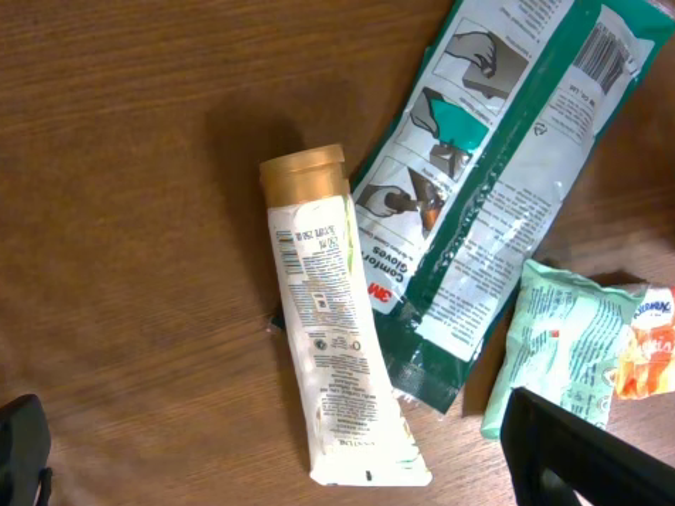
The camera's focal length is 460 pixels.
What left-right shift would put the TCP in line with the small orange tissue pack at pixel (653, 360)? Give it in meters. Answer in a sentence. The left-right offset of the small orange tissue pack at pixel (653, 360) with respect to the end effector is 0.26 m to the right.
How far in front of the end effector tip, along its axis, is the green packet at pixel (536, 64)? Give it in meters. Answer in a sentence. To be level with the green packet at pixel (536, 64), the gripper must still advance 0.24 m.
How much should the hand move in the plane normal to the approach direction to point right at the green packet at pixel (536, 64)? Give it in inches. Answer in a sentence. The in-plane displacement from the gripper axis to the green packet at pixel (536, 64) amounts to 6 in to the right and 2 in up.
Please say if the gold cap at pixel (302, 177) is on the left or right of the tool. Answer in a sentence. In the photo, the gold cap at pixel (302, 177) is found to the right of the gripper.
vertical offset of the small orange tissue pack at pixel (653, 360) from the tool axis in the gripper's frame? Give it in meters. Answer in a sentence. The gripper's vertical error to the small orange tissue pack at pixel (653, 360), expressed in its own frame, is 0.13 m down.
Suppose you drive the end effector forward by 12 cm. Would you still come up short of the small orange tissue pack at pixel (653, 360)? Yes
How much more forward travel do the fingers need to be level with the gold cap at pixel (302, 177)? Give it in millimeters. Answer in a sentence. The along-axis distance from the fingertips to the gold cap at pixel (302, 177) works out to 162 mm.
